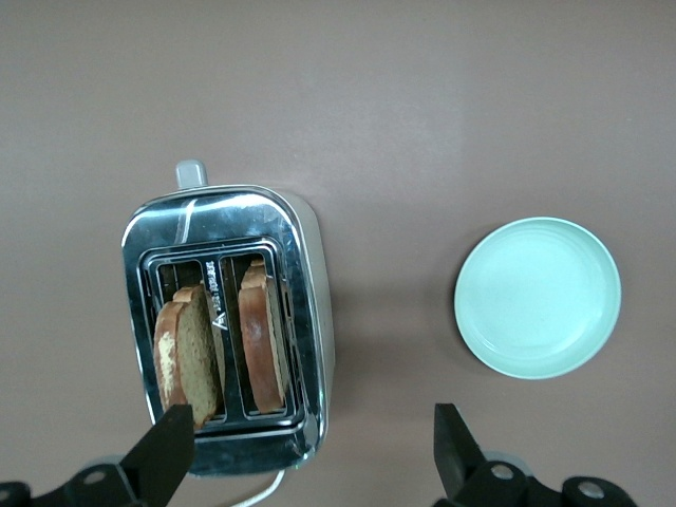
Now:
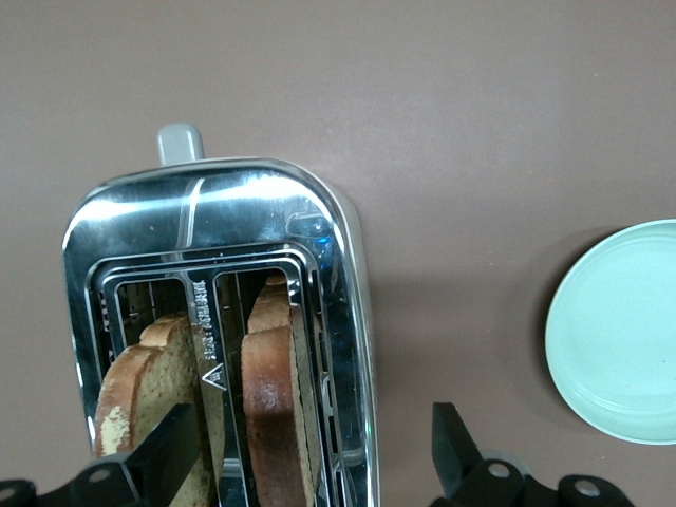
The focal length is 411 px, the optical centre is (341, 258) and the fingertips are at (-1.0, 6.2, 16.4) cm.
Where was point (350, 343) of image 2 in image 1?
[303, 297]
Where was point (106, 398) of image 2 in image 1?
[160, 328]
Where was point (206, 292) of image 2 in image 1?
[214, 268]
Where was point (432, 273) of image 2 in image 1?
[374, 259]
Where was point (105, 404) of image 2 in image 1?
[160, 331]
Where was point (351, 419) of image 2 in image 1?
[305, 345]
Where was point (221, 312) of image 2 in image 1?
[223, 280]
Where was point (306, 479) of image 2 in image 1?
[279, 380]
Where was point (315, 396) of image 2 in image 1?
[283, 333]
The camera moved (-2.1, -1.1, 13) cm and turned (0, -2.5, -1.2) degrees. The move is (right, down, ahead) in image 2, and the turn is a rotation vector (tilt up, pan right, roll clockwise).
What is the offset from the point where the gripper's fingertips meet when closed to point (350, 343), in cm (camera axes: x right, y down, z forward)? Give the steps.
In image 1: (303, 297)
Lens distortion: small
With the camera's turn undone = (303, 297) rotated by (0, 2.5, 1.2) degrees = (320, 296)
Shift in y = 296 − 343 = -47 px
Pixels from centre = 296 − 258 = 38 px
Depth = (focal length × move down − pixels from centre × move ahead) ÷ shift = (411 × (-1.1) − 38 × 13) ÷ (-47) = (-452.1 − 494) ÷ (-47) = -946.1 ÷ (-47) = 20.1 cm
Right of the camera = (x − centre x) × depth ÷ focal length = (350 − 341) × 20.1 ÷ 411 = 0.4 cm
Down from the camera = (y − centre y) × depth ÷ focal length = (343 − 258) × 20.1 ÷ 411 = 4.2 cm
From the fingertips = (right, down, depth) − fingertips = (0.4, 4.2, 20.1) − (-1.0, 6.2, 16.4) = (1.4, -2.0, 3.7) cm
Is that point where the fingertips would close? no
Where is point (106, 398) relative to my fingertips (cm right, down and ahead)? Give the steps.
In image 1: (160, 328)
Lens distortion: small
With the camera's turn undone = (160, 328) rotated by (0, 2.5, 1.2) degrees = (180, 323)
Shift in y = 323 − 398 = -75 px
Pixels from centre = 323 − 258 = 65 px
Depth = (focal length × move down − pixels from centre × move ahead) ÷ shift = (411 × (-1.1) − 65 × 13) ÷ (-75) = (-452.1 − 845) ÷ (-75) = -1297.1 ÷ (-75) = 17.3 cm
Right of the camera ≈ -10.0 cm
Down from the camera ≈ 6.0 cm
From the fingertips = (right, down, depth) − fingertips = (-10.0, 6.0, 17.3) − (-1.0, 6.2, 16.4) = (-9.0, -0.2, 0.9) cm
Is that point where the fingertips would close? no
